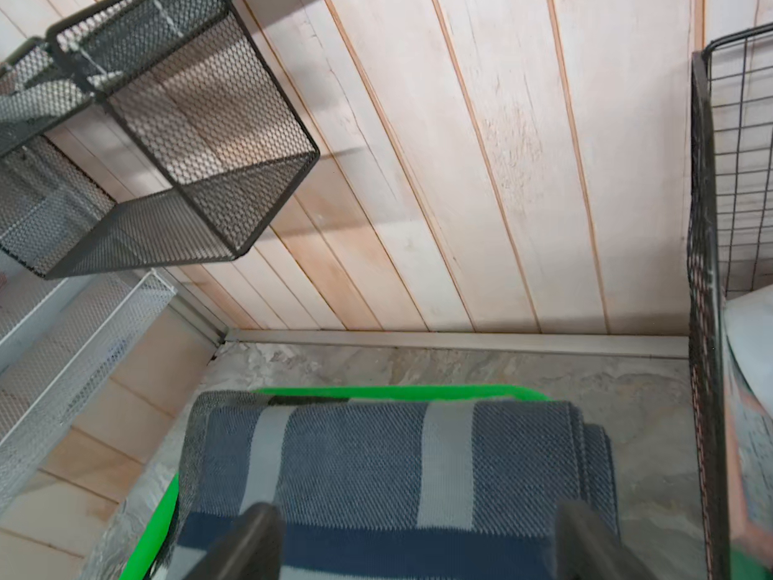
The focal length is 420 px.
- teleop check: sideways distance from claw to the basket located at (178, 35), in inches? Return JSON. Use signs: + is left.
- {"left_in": 6.0}
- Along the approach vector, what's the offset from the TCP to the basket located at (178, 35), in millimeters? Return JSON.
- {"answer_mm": 227}
